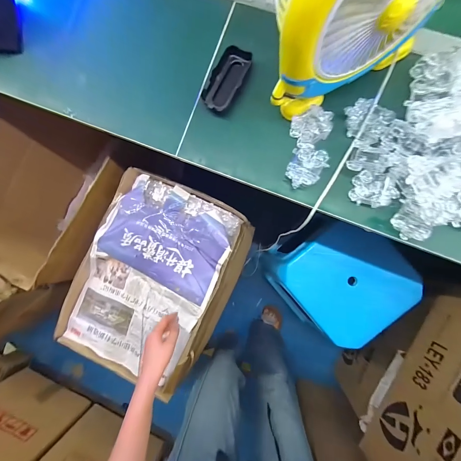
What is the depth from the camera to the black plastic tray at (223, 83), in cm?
44.5
